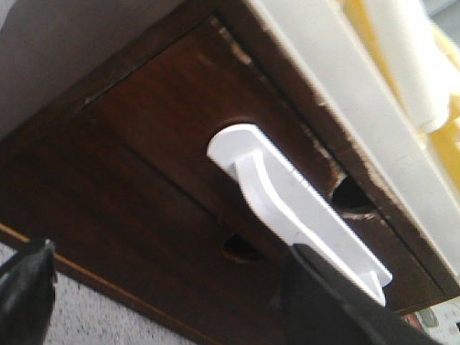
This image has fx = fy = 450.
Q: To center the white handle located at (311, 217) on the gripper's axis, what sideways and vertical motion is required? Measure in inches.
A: right: 3.4 in / down: 2.5 in
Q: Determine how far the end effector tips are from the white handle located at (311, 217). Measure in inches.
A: 7.0 in
